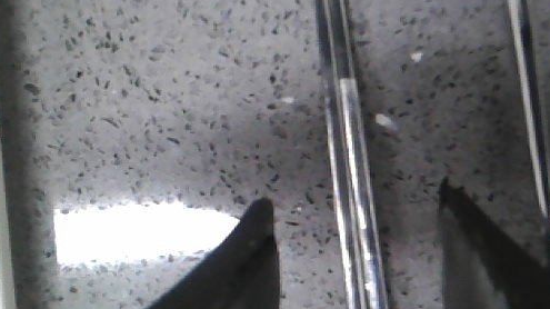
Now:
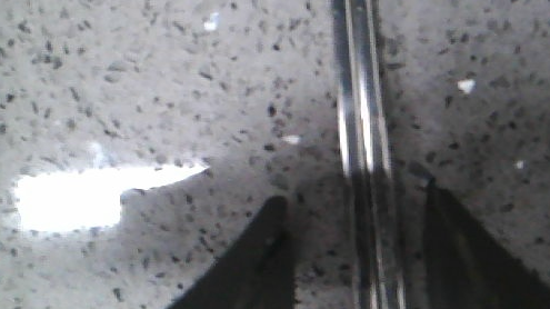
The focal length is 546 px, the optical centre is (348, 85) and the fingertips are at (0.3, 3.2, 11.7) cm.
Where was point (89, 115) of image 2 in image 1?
[137, 85]
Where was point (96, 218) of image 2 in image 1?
[141, 163]
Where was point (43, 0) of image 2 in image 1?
[105, 2]
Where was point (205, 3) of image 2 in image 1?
[222, 1]
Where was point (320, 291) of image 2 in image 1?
[312, 215]
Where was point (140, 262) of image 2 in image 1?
[176, 196]
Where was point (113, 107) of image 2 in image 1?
[156, 79]
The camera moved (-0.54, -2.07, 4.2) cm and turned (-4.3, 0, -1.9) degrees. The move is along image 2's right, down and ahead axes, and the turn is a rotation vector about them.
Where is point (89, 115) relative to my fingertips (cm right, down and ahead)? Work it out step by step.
Same point in image 1: (137, 85)
Lens distortion: small
With the camera's turn undone = (137, 85) rotated by (4.3, 0, 1.9) degrees = (137, 37)
Disparity in y = 37 - 115 = -78 px
Pixels from centre = 37 - 85 = -48 px
Depth = (focal length * move down - pixels from centre * move ahead) / disparity = (546 * (-2.07) - (-48) * 4.2) / (-78) = (-1130.22 - (-201.6)) / (-78) = -928.62 / (-78) = 11.9 cm
Right of the camera = (x - centre x) * depth / focal length = (89 - 348) * 11.9 / 546 = -5.6 cm
Down from the camera = (y - centre y) * depth / focal length = (115 - 85) * 11.9 / 546 = 0.7 cm
From the fingertips = (right, down, depth) - fingertips = (-5.6, 0.7, 11.9) - (0.3, 3.2, 11.7) = (-5.9, -2.5, 0.2) cm
Between the fingers? no
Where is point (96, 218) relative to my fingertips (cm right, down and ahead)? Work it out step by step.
Same point in image 1: (141, 163)
Lens distortion: small
With the camera's turn undone = (141, 163) rotated by (4.3, 0, 1.9) degrees = (141, 115)
Disparity in y = 115 - 218 = -103 px
Pixels from centre = 115 - 85 = 30 px
Depth = (focal length * move down - pixels from centre * move ahead) / disparity = (546 * (-2.07) - 30 * 4.2) / (-103) = (-1130.22 - 126) / (-103) = -1256.22 / (-103) = 12.2 cm
Right of the camera = (x - centre x) * depth / focal length = (96 - 348) * 12.2 / 546 = -5.6 cm
Down from the camera = (y - centre y) * depth / focal length = (218 - 85) * 12.2 / 546 = 3.0 cm
From the fingertips = (right, down, depth) - fingertips = (-5.6, 3.0, 12.2) - (0.3, 3.2, 11.7) = (-5.9, -0.2, 0.5) cm
Between the fingers? no
